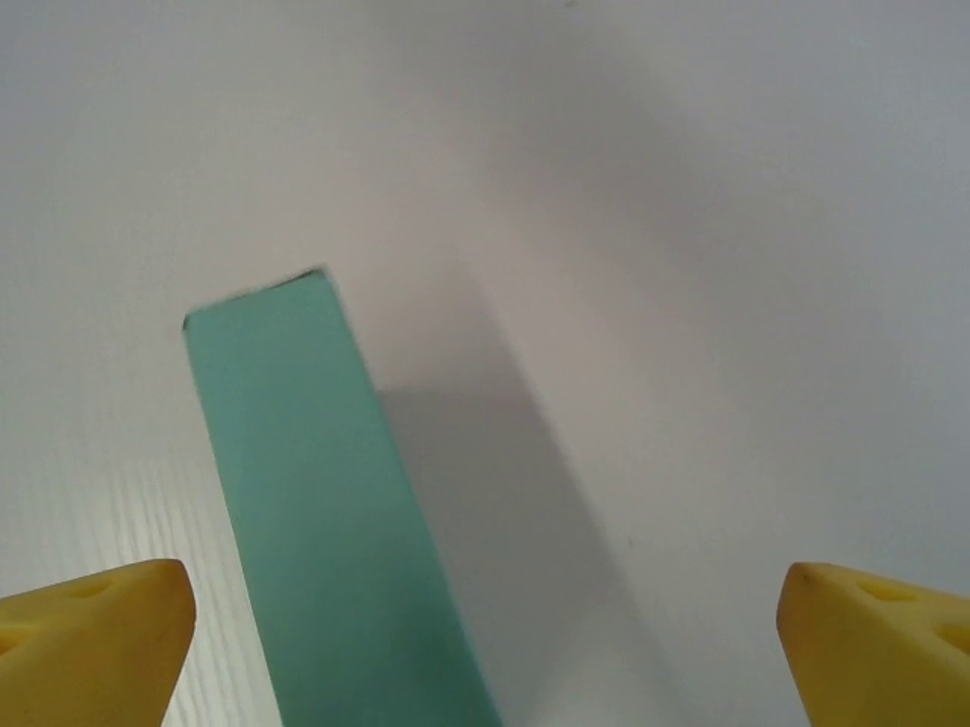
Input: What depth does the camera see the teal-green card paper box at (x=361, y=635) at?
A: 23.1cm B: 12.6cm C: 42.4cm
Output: B
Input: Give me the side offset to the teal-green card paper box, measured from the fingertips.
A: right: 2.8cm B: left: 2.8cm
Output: B
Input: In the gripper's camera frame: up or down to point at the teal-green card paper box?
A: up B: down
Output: B
